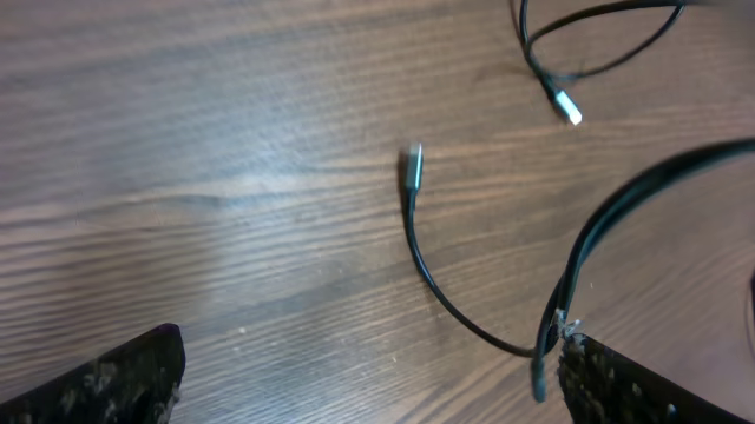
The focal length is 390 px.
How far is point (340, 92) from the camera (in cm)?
24.2
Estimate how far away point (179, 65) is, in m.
0.204
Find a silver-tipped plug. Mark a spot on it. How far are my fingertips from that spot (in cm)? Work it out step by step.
Where the fingertips would meet: pixel (374, 348), depth: about 9.5 cm
Silver-tipped plug: pixel (413, 181), depth: about 25.7 cm
Forward = object depth - fingertip depth = 25.7 - 9.5 = 16.2 cm
Right of the fingertips: about 2.4 cm
Down from the fingertips: about -5.4 cm
Total distance = sqrt(forward^2 + right^2 + down^2) = sqrt(16.2^2 + 2.4^2 + (-5.4)^2) = 17.2 cm
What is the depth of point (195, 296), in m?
0.202
